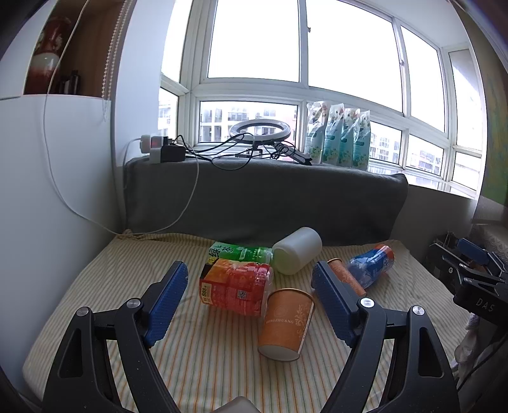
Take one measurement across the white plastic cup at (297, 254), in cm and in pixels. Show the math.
Real size ~ 6.4 cm
Opposite edges: (285, 237), (305, 264)
Size in the image = sqrt((305 - 285)**2 + (264 - 237)**2) = 34 px
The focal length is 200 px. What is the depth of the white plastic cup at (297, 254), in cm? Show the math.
Distance = focal length * real size / size in the image = 200 * 6.4 / 34 = 37.6 cm
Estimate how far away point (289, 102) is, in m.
1.068
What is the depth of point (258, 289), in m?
0.236
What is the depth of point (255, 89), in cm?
101.5
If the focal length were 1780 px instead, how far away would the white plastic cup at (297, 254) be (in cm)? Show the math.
Distance = focal length * real size / size in the image = 1780 * 6.4 / 34 = 335.1 cm
